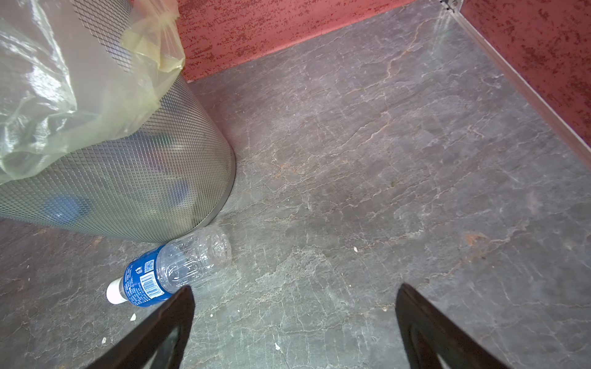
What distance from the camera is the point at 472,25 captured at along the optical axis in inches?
16.93

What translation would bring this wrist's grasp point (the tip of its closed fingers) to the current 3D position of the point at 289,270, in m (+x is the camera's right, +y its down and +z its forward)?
(-0.002, 0.061, 0.176)

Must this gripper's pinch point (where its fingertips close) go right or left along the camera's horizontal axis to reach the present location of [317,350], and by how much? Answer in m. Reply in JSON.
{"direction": "right", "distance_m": 0.029}

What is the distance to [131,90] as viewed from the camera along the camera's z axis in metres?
0.152

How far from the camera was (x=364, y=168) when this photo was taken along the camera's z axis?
304mm

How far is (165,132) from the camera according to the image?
234 mm

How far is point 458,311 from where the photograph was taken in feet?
0.694

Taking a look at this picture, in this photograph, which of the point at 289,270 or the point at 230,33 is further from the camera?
the point at 230,33

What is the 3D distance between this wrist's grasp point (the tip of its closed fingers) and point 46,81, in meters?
0.166

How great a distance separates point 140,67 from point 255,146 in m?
0.218

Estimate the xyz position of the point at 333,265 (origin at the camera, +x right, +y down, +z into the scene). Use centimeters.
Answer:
(5.2, 10.1, 25.9)

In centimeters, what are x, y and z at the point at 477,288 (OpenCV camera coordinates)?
(19.3, 10.6, 21.6)

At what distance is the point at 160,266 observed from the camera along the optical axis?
0.250 meters

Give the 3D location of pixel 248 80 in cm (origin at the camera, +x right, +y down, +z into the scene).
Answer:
(-9.6, -20.6, 46.2)

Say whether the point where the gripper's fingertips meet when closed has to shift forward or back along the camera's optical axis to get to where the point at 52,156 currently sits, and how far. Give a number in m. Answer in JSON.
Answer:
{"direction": "forward", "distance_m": 0.035}

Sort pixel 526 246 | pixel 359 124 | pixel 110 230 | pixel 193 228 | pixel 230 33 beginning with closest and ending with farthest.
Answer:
pixel 526 246 < pixel 110 230 < pixel 193 228 < pixel 359 124 < pixel 230 33

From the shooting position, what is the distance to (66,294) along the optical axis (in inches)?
13.53

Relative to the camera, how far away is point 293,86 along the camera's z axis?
41.6cm

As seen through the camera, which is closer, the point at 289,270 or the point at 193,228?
the point at 289,270

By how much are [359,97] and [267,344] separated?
0.366m

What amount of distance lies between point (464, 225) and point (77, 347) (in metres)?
0.544

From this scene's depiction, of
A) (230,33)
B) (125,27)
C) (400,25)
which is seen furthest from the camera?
(230,33)

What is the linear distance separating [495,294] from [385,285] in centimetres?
10.2

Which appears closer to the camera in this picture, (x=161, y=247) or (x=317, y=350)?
(x=317, y=350)

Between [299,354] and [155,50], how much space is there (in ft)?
1.039

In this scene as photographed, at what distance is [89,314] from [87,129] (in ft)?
1.123

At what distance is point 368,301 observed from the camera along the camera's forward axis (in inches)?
9.24
